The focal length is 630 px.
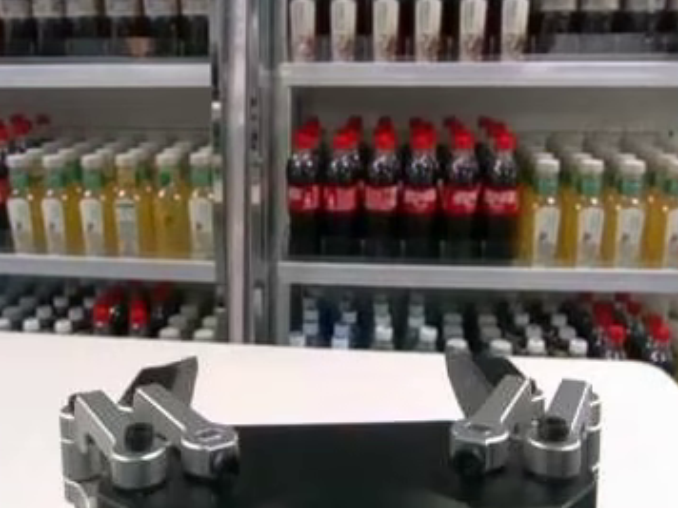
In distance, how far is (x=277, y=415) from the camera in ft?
1.68

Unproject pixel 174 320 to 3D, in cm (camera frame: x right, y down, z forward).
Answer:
(-33.4, 13.4, 126.8)

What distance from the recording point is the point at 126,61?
1117 mm

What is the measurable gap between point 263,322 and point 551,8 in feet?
2.41

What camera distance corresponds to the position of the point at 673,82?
1.05 metres

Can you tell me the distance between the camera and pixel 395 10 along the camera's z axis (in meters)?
1.08

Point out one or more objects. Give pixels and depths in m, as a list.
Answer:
- shelves [248, 122]: 1.011 m

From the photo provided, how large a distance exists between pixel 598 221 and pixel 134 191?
83.8cm

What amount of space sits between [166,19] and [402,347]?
746 mm

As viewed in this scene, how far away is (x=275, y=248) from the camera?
1.13 m

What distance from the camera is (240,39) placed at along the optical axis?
970 millimetres

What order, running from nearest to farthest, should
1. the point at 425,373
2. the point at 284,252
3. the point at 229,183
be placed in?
the point at 425,373, the point at 229,183, the point at 284,252

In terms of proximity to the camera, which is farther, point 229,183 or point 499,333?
point 499,333

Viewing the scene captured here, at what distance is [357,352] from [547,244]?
625mm

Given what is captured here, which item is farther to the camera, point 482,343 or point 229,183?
point 482,343

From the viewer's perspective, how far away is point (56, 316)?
1306 millimetres

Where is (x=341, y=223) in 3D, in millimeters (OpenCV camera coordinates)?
(4, -56, 1151)

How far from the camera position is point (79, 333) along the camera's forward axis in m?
1.24
